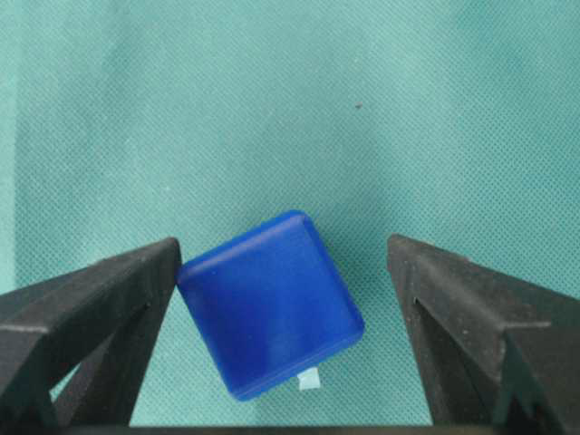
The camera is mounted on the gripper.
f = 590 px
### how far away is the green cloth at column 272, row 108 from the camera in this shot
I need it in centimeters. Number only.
19.3

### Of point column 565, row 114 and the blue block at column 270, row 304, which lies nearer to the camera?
blue block at column 270, row 304

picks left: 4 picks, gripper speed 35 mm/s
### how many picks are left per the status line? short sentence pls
There are 4 picks left.

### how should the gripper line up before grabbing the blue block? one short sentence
Rotate the wrist so the fingers sit parallel to two opposite sides of the block before closing.

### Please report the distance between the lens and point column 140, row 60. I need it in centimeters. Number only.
19.5

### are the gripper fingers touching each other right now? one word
No

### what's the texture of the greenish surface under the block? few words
fine woven, dotted texture

